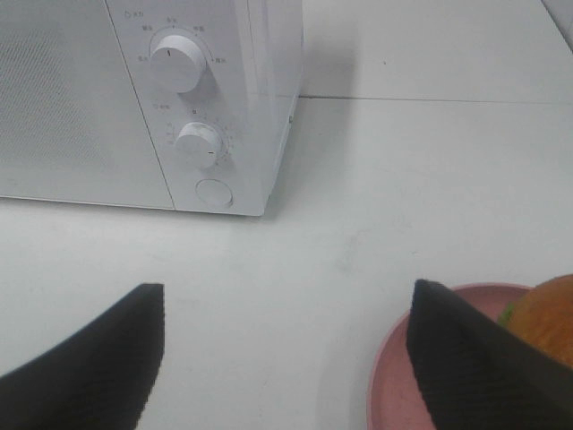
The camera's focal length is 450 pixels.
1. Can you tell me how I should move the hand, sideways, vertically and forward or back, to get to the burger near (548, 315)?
right: 16.0 centimetres; down: 9.1 centimetres; forward: 12.4 centimetres
